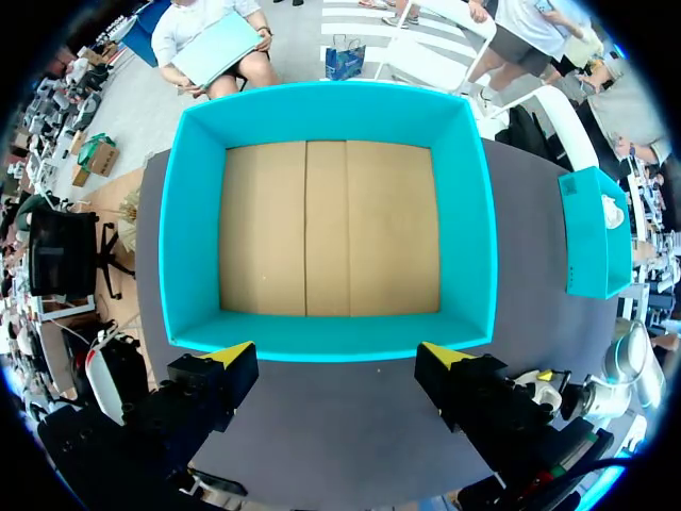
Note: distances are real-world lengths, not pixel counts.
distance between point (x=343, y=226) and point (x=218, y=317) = 0.234 meters
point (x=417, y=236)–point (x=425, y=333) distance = 0.156 meters
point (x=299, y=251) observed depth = 0.331 meters
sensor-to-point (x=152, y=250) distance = 0.335 meters
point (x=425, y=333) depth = 0.241 meters
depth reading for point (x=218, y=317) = 0.296 meters
